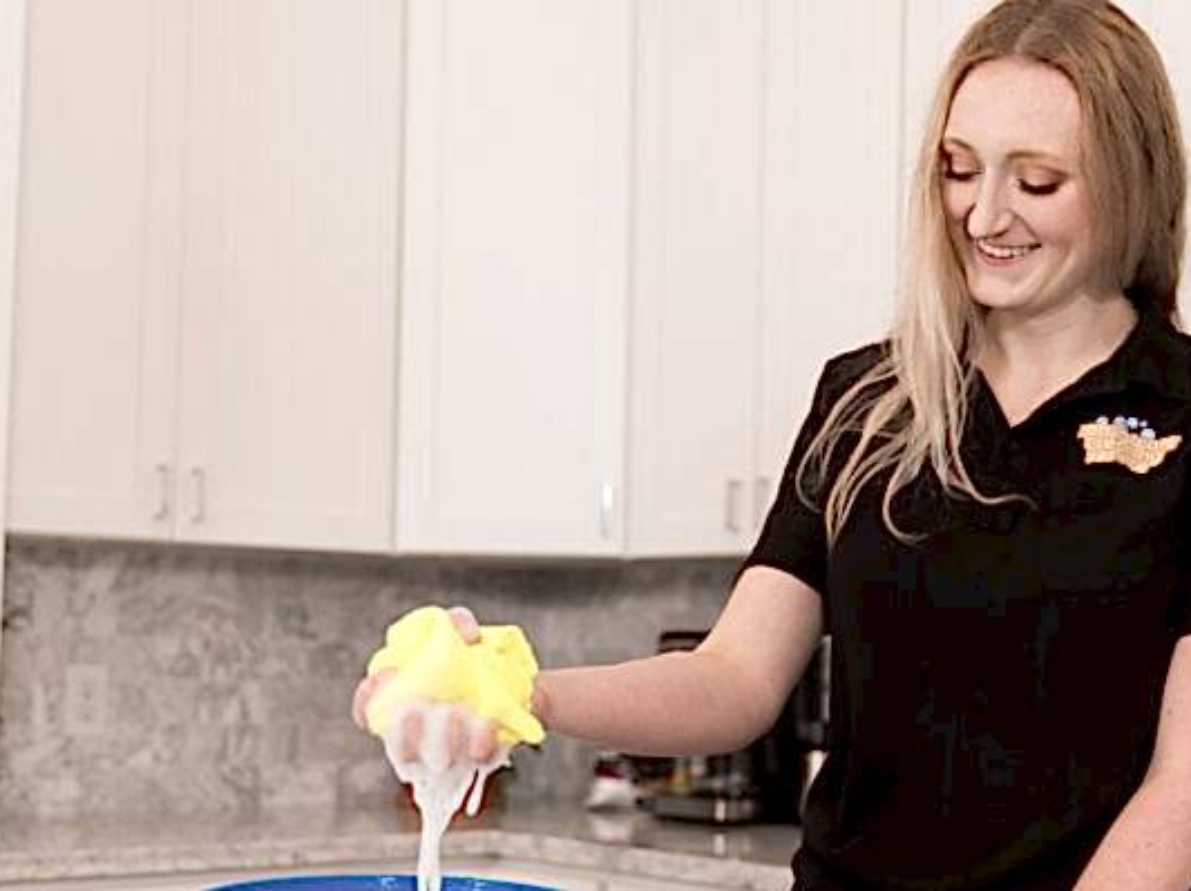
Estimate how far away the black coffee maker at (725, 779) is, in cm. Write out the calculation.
Edges: (621, 758), (811, 758)
Physical size ≈ 28.3 cm
Apparent size = 811 - 621 = 190 px
Focal length ≈ 2460 px
Depth = focal length * physical size / apparent size = 2460 * 28.3 / 190 = 366.4 cm
